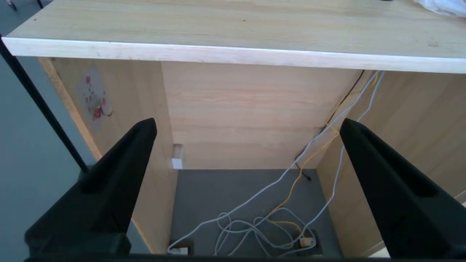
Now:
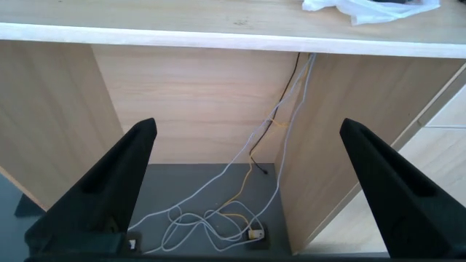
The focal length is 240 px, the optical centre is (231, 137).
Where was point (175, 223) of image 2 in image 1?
[225, 230]
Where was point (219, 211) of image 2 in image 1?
[268, 218]
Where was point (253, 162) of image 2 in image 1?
[298, 168]
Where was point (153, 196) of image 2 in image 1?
[200, 204]
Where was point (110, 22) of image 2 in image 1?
[318, 45]
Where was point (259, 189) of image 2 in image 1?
[305, 195]
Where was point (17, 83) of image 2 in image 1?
[124, 96]
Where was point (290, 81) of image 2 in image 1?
[351, 89]
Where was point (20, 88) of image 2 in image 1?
[126, 101]
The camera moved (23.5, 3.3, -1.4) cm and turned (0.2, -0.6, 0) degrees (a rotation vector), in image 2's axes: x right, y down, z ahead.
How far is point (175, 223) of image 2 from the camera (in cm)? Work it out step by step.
Same point in image 1: (225, 230)
Lens distortion: small
Corrected for the turn = (225, 230) rotated by (-0.2, 0.6, 0) degrees = (228, 231)
Disparity in x = 228 - 175 = 53 px
Pixels from centre = 228 - 231 = -3 px
Depth = (focal length * move right - pixels from centre * move ahead) / disparity = (240 * 23.5 - (-3) * (-1.4)) / 53 = (5640 - 4.2) / 53 = 5635.8 / 53 = 106.3 cm
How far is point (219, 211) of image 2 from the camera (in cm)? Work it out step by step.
Same point in image 1: (268, 218)
Lens distortion: small
Corrected for the turn = (268, 218) rotated by (-0.2, 0.6, 0) degrees = (271, 219)
Disparity in x = 271 - 219 = 52 px
Pixels from centre = 271 - 231 = 40 px
Depth = (focal length * move right - pixels from centre * move ahead) / disparity = (240 * 23.5 - 40 * (-1.4)) / 52 = (5640 - (-56)) / 52 = 5696 / 52 = 109.5 cm
